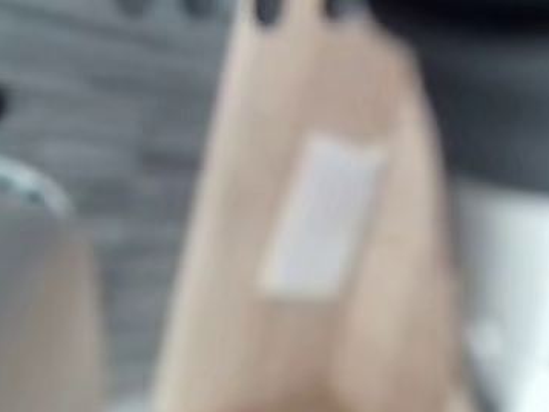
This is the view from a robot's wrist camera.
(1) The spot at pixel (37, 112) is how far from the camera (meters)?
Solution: 0.493
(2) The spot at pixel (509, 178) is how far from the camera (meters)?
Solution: 0.122
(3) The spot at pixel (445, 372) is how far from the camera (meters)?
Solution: 0.688
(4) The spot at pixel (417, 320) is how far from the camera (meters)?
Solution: 0.713
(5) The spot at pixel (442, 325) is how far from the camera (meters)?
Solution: 0.690
